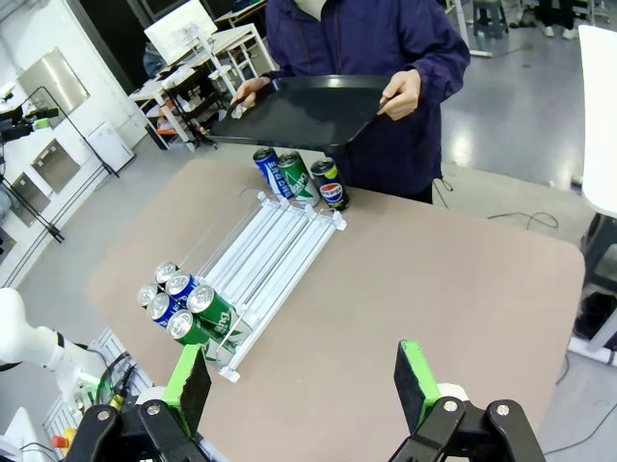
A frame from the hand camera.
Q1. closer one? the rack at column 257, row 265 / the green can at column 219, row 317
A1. The green can is closer.

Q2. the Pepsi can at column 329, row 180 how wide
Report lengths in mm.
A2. Somewhere near 48 mm.

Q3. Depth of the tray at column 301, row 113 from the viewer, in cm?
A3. Looks like 70.2 cm.

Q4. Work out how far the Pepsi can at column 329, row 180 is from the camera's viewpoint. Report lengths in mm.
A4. The Pepsi can at column 329, row 180 sits about 669 mm away.

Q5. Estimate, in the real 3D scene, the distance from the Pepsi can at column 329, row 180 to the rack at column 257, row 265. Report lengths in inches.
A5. approx 9.0 in

